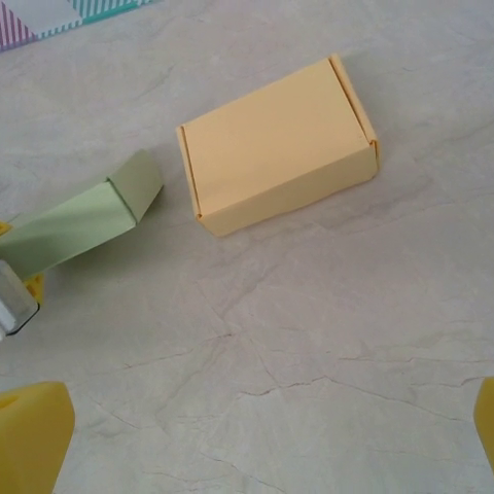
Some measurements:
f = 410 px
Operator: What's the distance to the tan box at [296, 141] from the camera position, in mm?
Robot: approx. 318 millimetres
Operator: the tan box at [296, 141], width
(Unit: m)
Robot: approx. 0.151 metres
